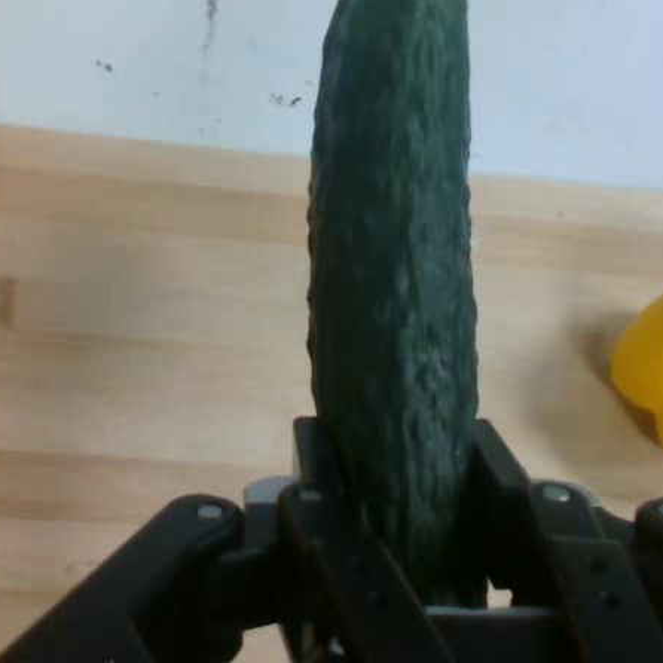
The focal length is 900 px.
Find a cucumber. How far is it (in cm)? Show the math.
Pixel: (393, 275)
Edges: (310, 282), (472, 276)
Size in the image = √((472 - 310)² + (282 - 276)²) = 162 px
True size ≈ 2.8 cm
Depth = focal length × true size / size in the image = 900 × 2.8 / 162 = 15.6 cm
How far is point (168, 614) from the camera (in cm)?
11.8
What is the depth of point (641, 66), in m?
0.450
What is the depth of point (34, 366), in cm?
34.2
